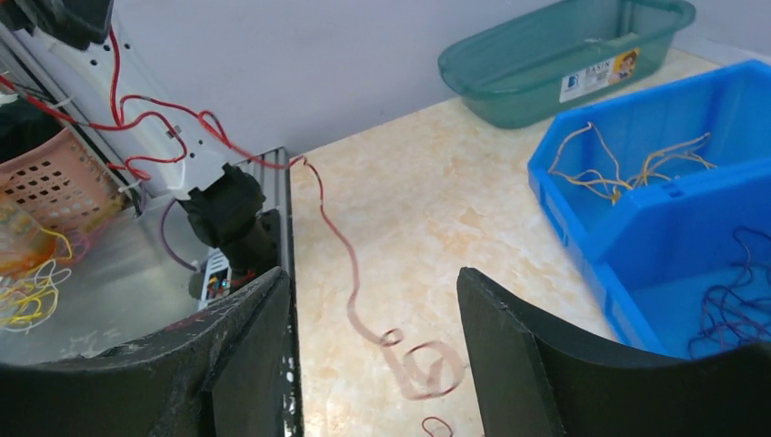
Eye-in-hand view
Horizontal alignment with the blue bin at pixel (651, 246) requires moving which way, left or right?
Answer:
right
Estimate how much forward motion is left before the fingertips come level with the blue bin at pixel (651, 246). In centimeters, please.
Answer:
11.9
